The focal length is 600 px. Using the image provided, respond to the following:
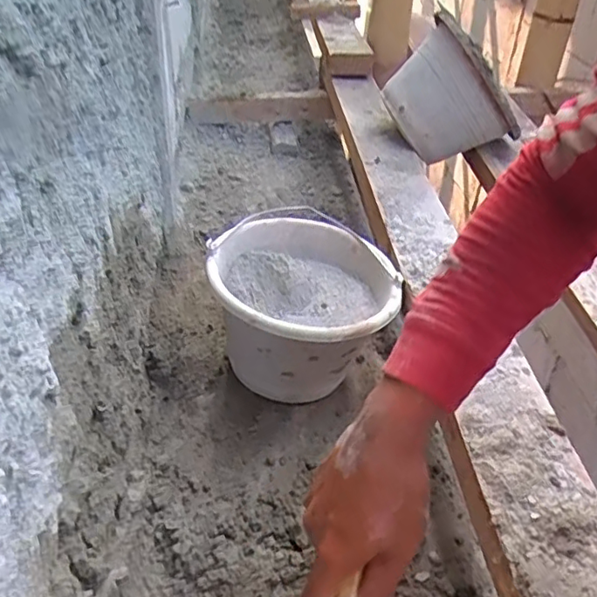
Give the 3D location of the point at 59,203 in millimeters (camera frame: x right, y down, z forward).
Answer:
(-167, -66, 419)

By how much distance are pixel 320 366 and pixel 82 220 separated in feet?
1.096

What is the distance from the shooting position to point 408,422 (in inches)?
15.71

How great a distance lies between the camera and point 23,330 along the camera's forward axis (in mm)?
326

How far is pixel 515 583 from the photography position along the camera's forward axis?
1.428ft

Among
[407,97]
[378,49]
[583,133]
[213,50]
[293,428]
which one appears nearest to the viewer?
[583,133]

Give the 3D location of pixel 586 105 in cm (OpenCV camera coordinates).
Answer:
(17.0, -11.4, 35.3)

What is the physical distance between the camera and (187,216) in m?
1.008

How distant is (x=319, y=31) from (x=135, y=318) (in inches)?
38.16

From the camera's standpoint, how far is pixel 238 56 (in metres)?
1.844

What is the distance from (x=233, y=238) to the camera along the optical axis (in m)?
0.751

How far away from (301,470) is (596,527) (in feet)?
1.033

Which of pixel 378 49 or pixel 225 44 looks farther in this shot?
pixel 225 44

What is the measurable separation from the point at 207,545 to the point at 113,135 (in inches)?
15.81

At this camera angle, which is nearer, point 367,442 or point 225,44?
point 367,442

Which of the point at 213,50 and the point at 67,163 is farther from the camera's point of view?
the point at 213,50

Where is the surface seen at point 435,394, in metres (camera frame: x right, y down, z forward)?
(0.092, 0.065, 0.405)

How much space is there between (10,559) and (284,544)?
0.336 m

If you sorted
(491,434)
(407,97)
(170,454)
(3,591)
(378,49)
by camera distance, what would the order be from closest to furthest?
(3,591) < (491,434) < (170,454) < (407,97) < (378,49)

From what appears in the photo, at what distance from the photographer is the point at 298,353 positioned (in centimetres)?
68.0

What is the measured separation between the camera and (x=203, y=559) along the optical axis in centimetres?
56.1

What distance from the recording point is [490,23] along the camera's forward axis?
2136 millimetres

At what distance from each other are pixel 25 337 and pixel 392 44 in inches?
43.80
